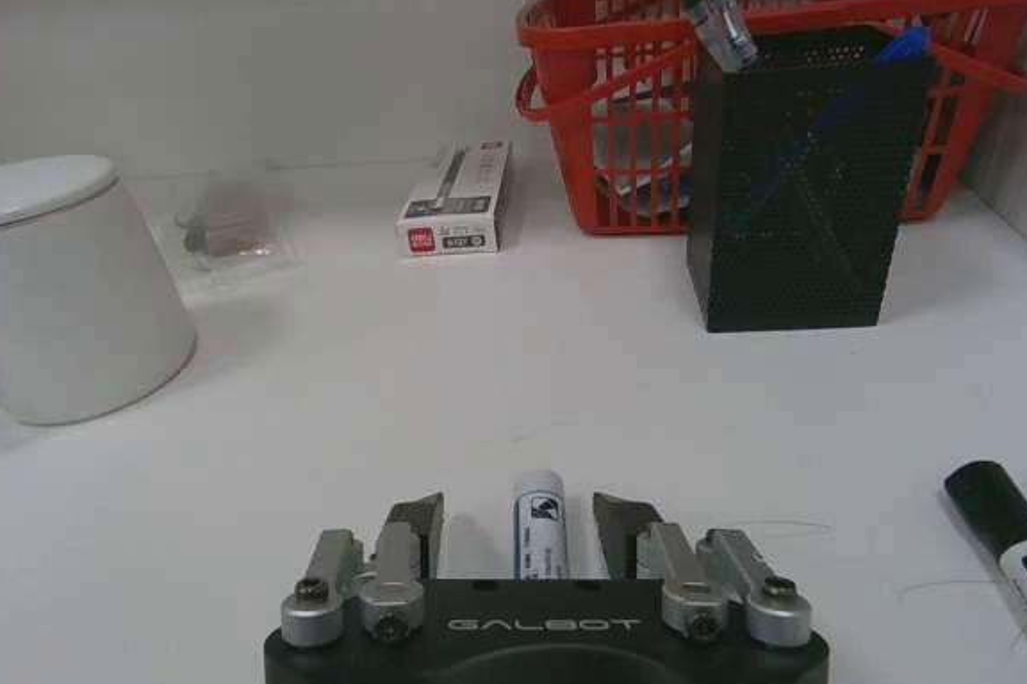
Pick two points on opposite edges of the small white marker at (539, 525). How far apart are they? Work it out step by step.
True size ≈ 1.5 cm
Opposite edges: (514, 525), (566, 525)
Size in pixels = 566 - 514 = 52 px
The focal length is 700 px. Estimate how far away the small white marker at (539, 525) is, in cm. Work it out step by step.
Distance from the camera = focal length · true size / size in pixels = 700 · 1.5 / 52 = 20.2 cm
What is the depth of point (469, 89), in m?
0.527
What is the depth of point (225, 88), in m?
0.560
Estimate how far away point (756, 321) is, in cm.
30.2
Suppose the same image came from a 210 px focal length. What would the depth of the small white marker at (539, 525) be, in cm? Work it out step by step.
Distance from the camera = focal length · true size / size in pixels = 210 · 1.5 / 52 = 6.1 cm
